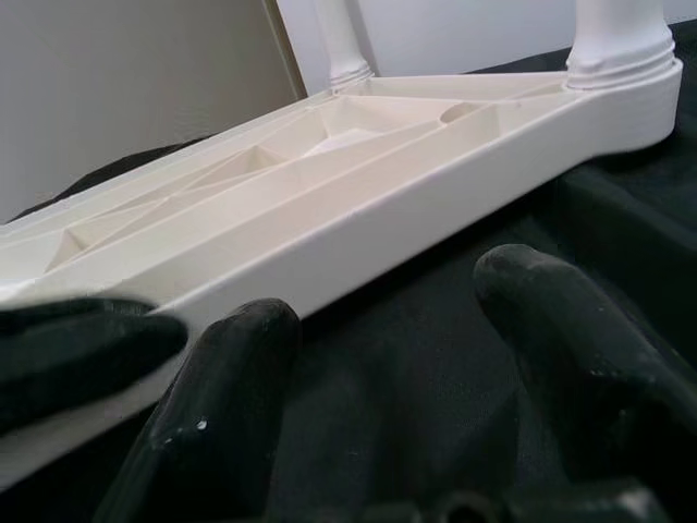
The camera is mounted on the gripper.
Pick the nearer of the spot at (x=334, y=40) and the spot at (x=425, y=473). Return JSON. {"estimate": "spot at (x=425, y=473)"}
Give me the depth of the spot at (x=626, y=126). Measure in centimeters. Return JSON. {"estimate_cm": 19.3}
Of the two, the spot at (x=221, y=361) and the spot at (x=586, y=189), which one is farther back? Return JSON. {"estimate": "spot at (x=586, y=189)"}
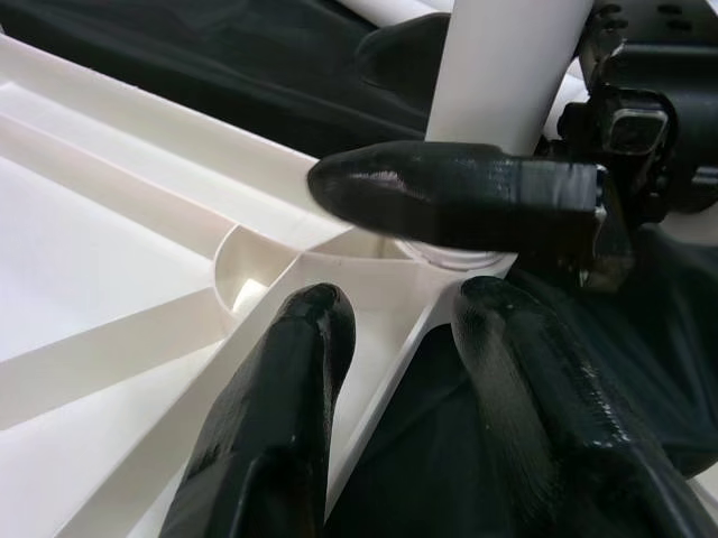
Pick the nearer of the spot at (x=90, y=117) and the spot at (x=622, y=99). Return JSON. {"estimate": "spot at (x=622, y=99)"}
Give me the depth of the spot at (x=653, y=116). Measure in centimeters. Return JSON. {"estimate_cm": 9.7}
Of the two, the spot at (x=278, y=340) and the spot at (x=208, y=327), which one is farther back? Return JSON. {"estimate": "spot at (x=208, y=327)"}
